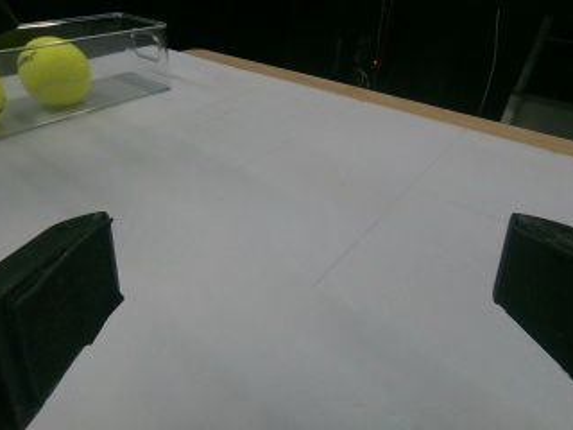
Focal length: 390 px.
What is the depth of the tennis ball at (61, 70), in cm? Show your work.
Actual size: about 6.3 cm
Edges: (18, 70), (90, 70)
Size in the image = 90 - 18 = 72 px
Distance from the camera = focal length * actual size / size in the image = 390 * 6.3 / 72 = 34.1 cm
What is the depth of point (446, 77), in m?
1.507
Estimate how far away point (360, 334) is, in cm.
18.8
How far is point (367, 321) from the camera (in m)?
0.194
